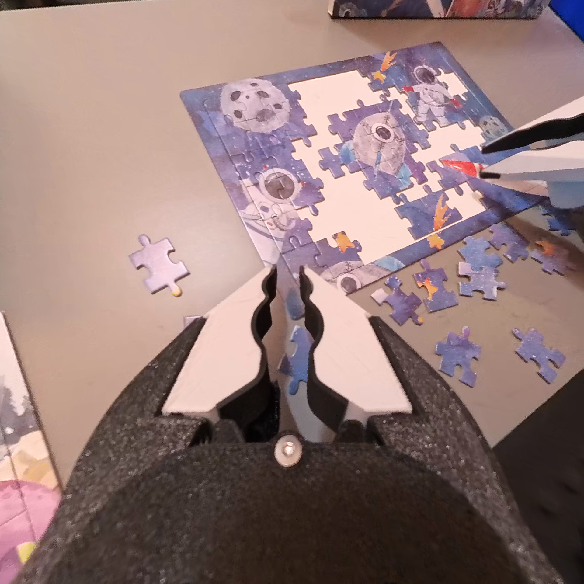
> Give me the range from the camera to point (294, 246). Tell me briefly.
0.183 m, roughly.
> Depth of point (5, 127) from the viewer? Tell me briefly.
0.176 m, roughly.
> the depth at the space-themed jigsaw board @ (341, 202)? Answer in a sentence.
It's 0.200 m away.
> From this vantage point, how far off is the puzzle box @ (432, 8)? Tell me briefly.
Around 0.284 m.
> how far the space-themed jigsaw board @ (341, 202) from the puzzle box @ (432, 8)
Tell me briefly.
About 0.296 m.
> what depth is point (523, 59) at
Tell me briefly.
Looks like 0.296 m.
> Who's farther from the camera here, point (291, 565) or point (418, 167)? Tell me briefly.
point (418, 167)
